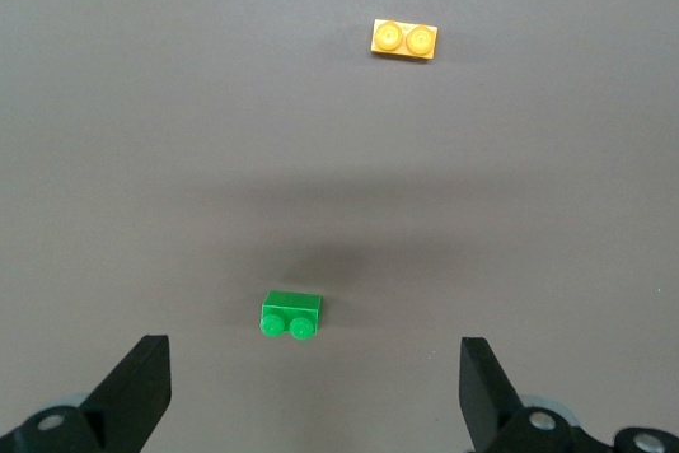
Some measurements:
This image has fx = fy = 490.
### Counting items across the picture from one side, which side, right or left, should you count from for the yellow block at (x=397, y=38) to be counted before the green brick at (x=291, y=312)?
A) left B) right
B

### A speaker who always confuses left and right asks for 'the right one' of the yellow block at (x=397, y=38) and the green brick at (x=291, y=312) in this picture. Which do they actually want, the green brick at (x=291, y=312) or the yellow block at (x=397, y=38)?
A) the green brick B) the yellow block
A

